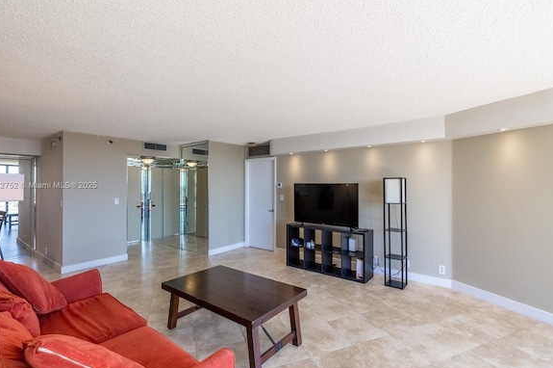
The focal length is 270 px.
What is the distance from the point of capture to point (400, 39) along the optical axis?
1735mm

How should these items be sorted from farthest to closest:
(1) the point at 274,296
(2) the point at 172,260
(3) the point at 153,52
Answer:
(2) the point at 172,260 → (1) the point at 274,296 → (3) the point at 153,52

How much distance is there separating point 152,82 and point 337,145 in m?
3.10

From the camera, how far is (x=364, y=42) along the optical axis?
177 centimetres

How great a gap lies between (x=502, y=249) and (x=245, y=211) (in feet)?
15.1

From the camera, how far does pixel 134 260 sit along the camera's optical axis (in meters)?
5.27

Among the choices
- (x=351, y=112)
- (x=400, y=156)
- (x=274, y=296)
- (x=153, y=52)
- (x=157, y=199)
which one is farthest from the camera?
(x=157, y=199)

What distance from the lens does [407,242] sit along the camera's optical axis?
13.7ft

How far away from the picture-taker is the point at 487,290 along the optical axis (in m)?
3.40

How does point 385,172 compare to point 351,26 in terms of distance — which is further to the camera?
point 385,172

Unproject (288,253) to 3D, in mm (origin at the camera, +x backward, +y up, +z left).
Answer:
(-4968, -1278, -216)

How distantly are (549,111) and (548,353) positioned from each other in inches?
88.6

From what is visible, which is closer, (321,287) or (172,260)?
(321,287)

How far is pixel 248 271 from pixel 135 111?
293 cm

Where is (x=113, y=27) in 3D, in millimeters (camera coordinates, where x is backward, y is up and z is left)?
(-1613, 911, 946)

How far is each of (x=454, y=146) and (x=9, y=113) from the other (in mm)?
5868

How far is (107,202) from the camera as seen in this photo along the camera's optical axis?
16.6ft

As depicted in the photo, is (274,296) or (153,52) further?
(274,296)

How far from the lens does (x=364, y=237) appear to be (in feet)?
13.5

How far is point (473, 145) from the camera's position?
3.56 m

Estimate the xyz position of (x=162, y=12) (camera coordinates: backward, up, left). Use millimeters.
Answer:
(-1465, 911, 606)

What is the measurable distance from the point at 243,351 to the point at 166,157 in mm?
4810

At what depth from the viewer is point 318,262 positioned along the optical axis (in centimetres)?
495
